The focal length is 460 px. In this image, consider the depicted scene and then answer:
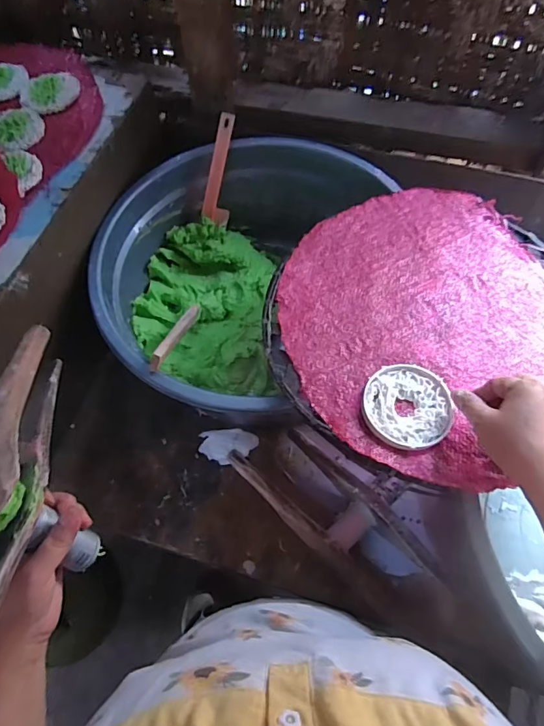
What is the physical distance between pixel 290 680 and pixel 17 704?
0.682 feet

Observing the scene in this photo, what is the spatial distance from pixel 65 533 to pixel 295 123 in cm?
67.4

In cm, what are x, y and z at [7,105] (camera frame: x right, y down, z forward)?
(-35.1, -34.0, 59.7)

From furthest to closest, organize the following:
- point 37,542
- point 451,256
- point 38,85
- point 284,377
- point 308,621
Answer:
1. point 38,85
2. point 451,256
3. point 284,377
4. point 308,621
5. point 37,542

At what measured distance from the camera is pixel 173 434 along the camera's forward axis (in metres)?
0.63

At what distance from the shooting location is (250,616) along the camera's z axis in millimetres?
391

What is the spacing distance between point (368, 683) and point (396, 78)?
80.6 centimetres

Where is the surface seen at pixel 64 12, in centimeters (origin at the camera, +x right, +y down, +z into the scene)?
(-35.6, -59.7, 77.8)

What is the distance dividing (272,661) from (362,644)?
0.06 m

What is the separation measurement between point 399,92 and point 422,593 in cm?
73.7

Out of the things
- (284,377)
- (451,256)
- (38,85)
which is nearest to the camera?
(284,377)

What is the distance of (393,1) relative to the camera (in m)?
0.66

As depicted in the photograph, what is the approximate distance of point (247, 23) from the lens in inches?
28.58

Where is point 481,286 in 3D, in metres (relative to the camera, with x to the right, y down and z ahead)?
(0.238, -0.086, 0.534)

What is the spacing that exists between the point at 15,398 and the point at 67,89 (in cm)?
47.0

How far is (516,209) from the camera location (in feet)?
2.16

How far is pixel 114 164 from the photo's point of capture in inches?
23.24

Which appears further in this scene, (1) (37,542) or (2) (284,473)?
(2) (284,473)

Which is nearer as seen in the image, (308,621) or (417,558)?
(308,621)

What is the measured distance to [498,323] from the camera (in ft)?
1.68

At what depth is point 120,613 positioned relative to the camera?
3.720ft

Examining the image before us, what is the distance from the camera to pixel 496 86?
2.305 feet

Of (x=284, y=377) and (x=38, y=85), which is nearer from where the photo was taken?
(x=284, y=377)
